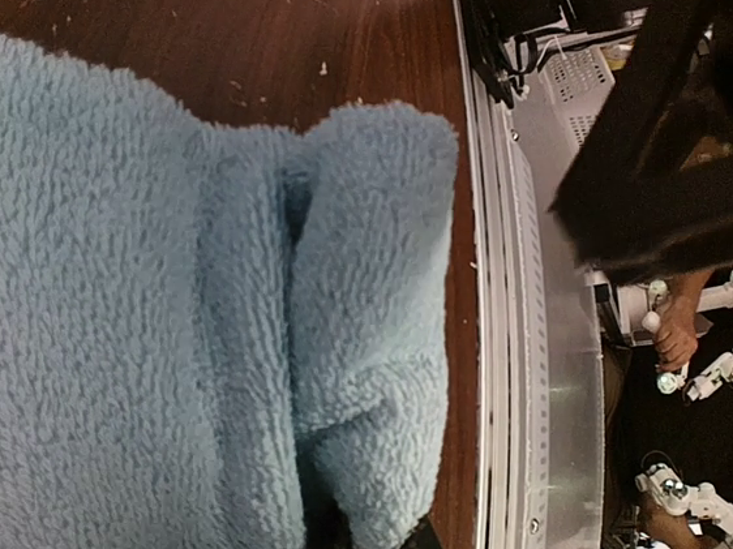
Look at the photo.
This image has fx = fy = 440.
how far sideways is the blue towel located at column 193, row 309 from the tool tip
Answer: Roughly 3.3 cm to the left.
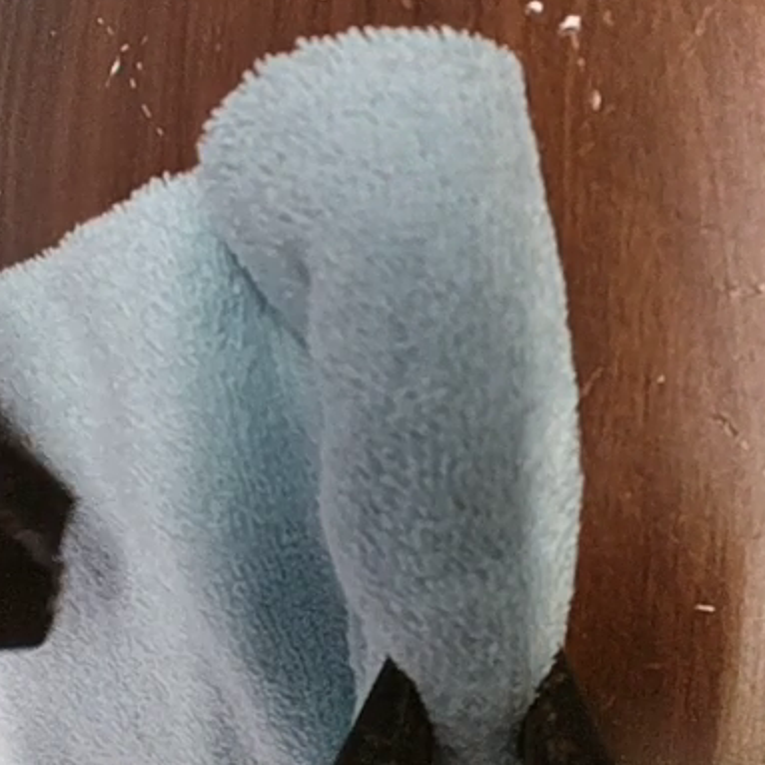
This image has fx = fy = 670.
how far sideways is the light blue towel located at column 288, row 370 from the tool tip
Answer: Roughly 2.9 cm to the left.
